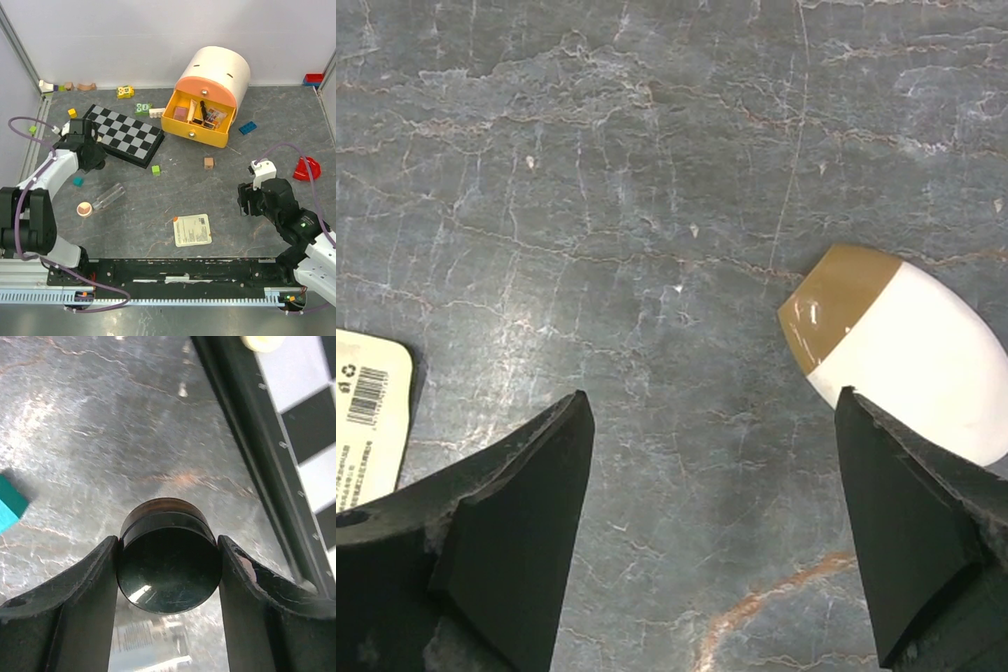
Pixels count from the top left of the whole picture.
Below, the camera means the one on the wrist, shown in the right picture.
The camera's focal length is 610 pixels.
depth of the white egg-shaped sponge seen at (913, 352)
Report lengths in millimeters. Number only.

210

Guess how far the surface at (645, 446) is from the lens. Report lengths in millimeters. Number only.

241

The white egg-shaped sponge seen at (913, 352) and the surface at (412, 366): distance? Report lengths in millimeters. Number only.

194

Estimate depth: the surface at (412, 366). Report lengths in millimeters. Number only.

251

